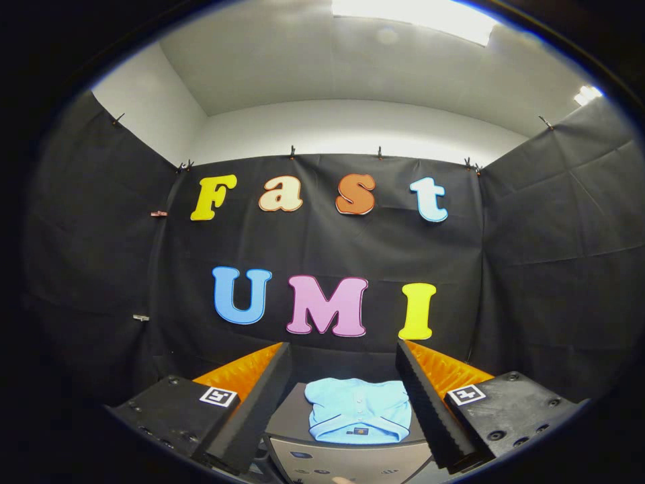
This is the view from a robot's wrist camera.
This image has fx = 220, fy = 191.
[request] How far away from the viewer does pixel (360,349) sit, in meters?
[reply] 0.844 m
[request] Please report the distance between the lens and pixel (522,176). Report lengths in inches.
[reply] 24.1 in
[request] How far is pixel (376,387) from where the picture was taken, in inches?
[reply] 17.3 in
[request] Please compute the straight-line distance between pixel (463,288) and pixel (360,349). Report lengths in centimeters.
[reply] 57.5 cm
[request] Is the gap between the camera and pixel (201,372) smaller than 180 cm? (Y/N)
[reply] Y
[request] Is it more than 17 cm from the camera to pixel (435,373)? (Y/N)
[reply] N
